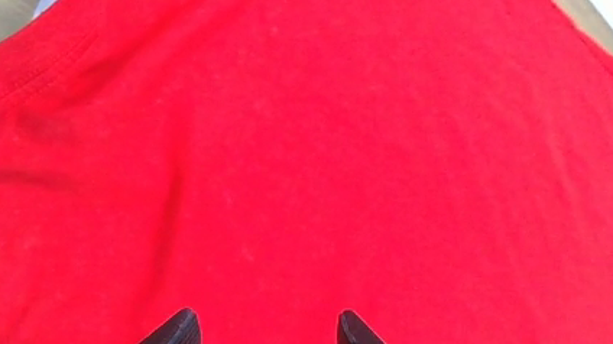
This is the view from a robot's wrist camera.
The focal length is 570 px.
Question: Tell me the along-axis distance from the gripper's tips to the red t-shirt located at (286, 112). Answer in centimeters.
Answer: 19.7

